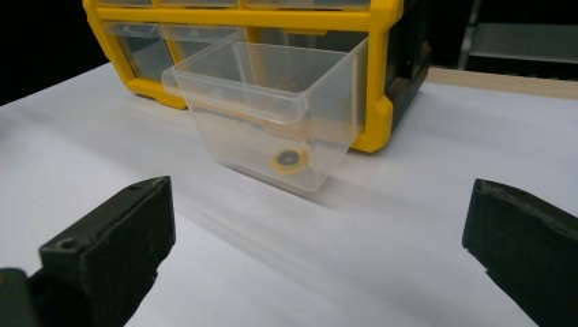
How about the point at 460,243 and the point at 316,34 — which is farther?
the point at 316,34

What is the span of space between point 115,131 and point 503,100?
44.9cm

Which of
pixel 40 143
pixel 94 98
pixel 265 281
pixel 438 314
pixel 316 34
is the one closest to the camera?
pixel 438 314

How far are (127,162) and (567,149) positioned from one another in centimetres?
40.5

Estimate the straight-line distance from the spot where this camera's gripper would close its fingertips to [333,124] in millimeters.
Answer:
100

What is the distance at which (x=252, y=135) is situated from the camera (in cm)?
21.1

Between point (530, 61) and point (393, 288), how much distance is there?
1.684 m

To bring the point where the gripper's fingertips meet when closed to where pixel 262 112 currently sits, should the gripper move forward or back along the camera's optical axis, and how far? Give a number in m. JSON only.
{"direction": "forward", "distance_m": 0.057}

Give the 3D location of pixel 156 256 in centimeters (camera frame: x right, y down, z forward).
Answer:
(-3.5, 2.5, 7.8)

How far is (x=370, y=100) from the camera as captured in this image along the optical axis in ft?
0.764

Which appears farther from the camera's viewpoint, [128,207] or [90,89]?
[90,89]

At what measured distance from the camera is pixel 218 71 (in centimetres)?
25.2

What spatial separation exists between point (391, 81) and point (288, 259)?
16.6 centimetres

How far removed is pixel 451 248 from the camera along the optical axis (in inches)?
7.35

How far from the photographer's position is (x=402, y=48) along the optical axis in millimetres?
252

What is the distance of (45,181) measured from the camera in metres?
0.307

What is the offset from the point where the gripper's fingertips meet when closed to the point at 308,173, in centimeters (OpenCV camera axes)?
(0.5, 0.1, 9.1)

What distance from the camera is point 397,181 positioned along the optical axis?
0.240m

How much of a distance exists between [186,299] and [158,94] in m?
0.300

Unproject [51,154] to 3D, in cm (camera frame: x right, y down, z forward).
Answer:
(-28.2, -1.0, 35.0)

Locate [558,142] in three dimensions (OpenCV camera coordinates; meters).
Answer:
(0.228, -0.018, 0.248)

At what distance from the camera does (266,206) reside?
0.238 m

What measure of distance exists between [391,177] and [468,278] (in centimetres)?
9.4

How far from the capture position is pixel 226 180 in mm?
269

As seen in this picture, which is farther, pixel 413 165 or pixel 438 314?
pixel 413 165

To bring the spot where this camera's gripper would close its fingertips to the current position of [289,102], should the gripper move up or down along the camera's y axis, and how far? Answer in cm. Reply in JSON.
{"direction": "up", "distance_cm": 3.9}

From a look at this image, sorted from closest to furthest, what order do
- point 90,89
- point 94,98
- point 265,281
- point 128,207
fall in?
point 128,207 → point 265,281 → point 94,98 → point 90,89
